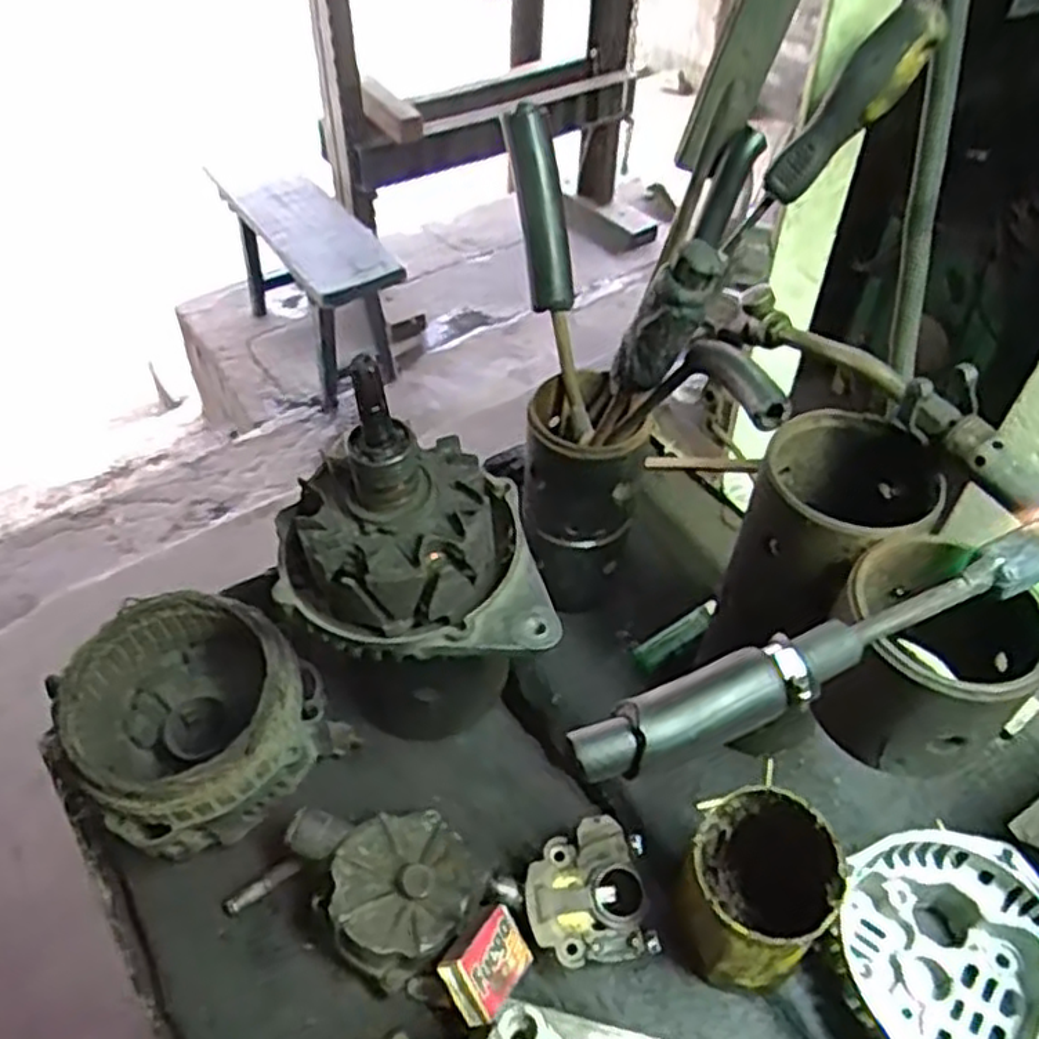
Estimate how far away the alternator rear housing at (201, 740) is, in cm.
53.2
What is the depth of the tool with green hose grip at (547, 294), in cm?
54.3
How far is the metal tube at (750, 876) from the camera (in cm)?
45.6
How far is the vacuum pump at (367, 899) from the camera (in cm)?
50.0
